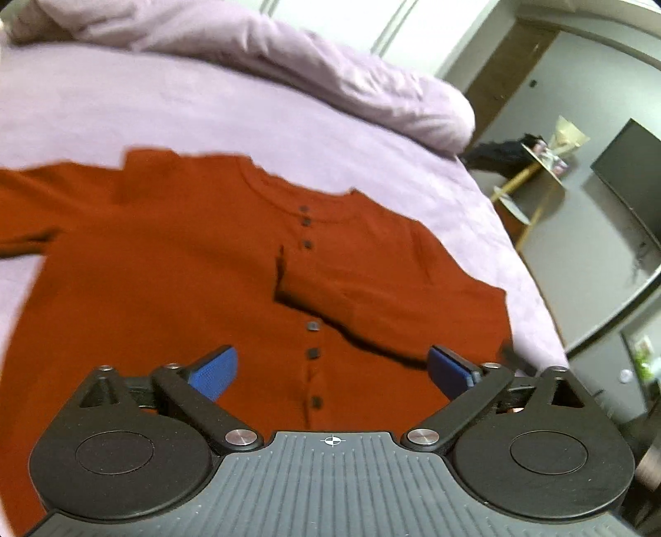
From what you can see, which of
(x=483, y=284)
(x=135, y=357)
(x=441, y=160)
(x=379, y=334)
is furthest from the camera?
(x=441, y=160)

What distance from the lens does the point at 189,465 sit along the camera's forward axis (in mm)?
48

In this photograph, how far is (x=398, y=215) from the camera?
18.01 inches

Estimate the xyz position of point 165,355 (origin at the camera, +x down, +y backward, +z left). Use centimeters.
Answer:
(5.6, -18.4, 11.4)

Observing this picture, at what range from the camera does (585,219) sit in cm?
151.4

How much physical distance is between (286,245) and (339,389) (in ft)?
0.502

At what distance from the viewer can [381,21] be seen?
150.2cm

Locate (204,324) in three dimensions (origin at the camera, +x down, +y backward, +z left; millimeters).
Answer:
(38, -215, 95)

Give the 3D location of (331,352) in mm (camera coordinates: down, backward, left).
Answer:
(67, -255, 0)

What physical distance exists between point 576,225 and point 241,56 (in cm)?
212.2

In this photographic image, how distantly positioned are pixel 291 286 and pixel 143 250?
0.443 ft

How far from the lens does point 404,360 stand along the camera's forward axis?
284 millimetres

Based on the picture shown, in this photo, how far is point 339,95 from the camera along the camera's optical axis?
724 mm

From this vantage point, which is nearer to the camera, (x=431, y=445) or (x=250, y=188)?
(x=431, y=445)

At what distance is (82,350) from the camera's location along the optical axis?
0.497ft

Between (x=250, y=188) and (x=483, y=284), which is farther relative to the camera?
(x=483, y=284)

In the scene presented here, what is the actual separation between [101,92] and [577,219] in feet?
7.891

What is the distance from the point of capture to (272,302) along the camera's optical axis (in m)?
0.261

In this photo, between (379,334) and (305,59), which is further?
(305,59)

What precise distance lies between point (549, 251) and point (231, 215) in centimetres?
218.5

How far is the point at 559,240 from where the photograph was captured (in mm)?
1700

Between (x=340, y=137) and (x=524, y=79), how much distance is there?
118.65 inches

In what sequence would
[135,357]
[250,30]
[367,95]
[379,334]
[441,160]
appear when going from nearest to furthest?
[135,357] → [379,334] → [250,30] → [367,95] → [441,160]
